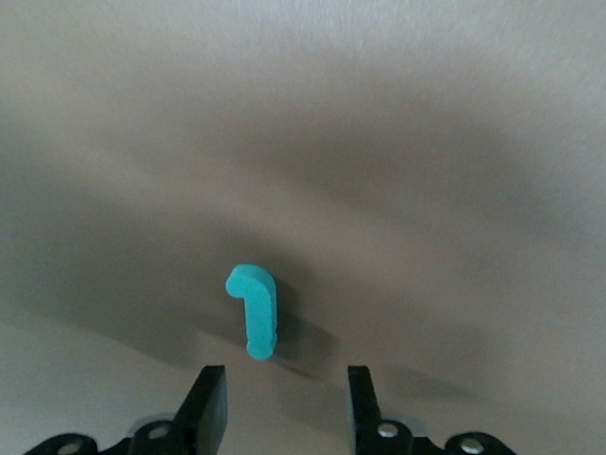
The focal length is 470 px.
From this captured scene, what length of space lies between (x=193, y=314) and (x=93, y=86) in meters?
0.08

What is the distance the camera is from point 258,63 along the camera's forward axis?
13.6 centimetres

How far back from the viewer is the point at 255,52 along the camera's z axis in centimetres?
13.5

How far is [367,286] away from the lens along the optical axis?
0.16 metres

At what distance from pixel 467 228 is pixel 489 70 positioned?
0.05 metres

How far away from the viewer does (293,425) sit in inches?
7.31

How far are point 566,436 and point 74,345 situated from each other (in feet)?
0.62

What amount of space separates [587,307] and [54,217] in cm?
18.3

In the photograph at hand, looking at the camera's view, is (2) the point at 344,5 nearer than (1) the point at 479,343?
Yes

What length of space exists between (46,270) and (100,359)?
0.04m

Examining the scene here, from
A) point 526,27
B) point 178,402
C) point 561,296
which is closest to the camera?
point 526,27

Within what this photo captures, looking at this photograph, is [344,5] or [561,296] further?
[561,296]

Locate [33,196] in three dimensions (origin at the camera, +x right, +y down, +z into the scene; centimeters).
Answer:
(-9.3, -1.1, 16.1)

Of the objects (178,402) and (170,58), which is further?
(178,402)

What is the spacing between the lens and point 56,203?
0.16 meters

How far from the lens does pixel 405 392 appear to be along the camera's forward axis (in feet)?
0.57

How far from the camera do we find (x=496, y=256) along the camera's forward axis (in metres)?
0.15

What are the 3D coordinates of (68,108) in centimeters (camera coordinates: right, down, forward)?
(-7.4, -3.8, 14.8)

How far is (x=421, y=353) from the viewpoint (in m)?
0.17

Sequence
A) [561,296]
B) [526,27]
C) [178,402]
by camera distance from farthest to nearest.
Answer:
[178,402] → [561,296] → [526,27]

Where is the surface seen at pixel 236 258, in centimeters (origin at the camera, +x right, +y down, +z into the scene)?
(-2.3, 1.1, 16.1)

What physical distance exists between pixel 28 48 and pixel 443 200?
136 mm

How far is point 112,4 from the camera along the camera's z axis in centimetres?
13.5
